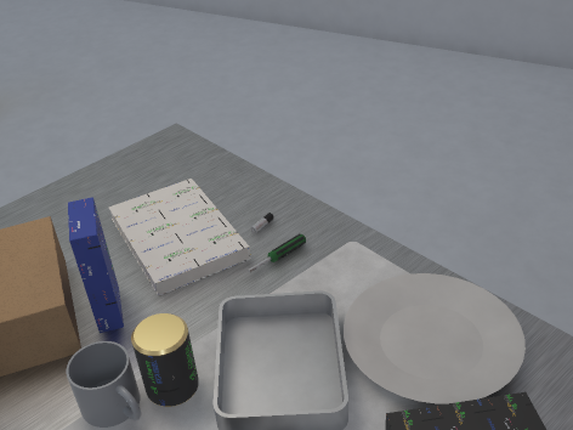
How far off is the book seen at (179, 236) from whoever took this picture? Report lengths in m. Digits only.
1.16
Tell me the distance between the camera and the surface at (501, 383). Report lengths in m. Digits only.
0.89
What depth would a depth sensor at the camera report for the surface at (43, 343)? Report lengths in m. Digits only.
0.96
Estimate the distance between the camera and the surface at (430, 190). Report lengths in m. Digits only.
2.49
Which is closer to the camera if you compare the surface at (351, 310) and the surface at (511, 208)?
surface at (351, 310)
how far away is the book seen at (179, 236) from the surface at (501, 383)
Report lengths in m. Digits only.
0.56
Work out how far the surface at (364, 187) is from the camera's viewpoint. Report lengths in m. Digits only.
2.53
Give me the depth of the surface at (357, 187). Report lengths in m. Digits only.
2.53
